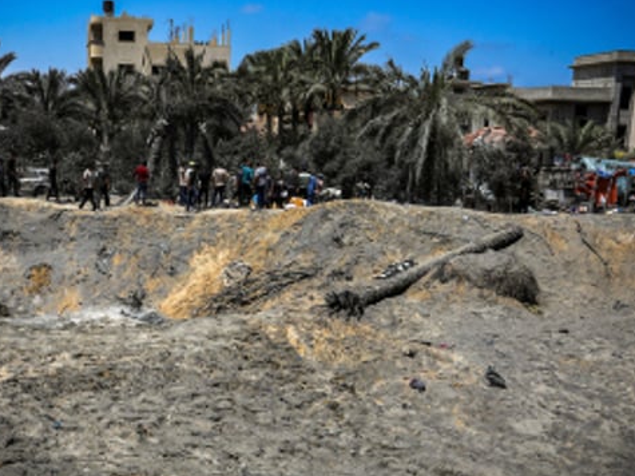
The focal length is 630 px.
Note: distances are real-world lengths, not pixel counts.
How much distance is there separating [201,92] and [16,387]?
2040 cm

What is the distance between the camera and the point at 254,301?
13.0 meters

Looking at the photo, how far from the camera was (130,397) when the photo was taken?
7526mm

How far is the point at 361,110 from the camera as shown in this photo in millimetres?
21396

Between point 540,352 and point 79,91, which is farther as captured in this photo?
point 79,91

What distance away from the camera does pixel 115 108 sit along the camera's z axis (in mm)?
30418

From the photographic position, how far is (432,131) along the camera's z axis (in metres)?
19.6

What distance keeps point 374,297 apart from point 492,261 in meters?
2.66

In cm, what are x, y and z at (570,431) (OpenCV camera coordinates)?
(310, 238, 804)

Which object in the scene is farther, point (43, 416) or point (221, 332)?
point (221, 332)

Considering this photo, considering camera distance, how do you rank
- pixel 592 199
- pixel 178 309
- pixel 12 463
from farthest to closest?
pixel 592 199
pixel 178 309
pixel 12 463

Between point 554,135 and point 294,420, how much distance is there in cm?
3309

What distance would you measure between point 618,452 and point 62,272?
13287 millimetres

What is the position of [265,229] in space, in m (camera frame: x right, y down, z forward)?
(-1.31, -0.22, 15.66)

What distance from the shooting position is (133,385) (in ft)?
25.6

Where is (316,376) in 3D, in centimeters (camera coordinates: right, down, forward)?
(-3, 193, 885)

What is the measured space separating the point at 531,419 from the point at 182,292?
891 centimetres

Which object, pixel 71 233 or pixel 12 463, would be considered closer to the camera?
pixel 12 463

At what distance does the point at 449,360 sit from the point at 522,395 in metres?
1.17

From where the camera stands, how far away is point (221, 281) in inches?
559

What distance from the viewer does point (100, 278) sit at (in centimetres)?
1589

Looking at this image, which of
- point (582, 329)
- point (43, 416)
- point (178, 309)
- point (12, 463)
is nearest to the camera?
point (12, 463)

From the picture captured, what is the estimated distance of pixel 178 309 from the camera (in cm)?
1405
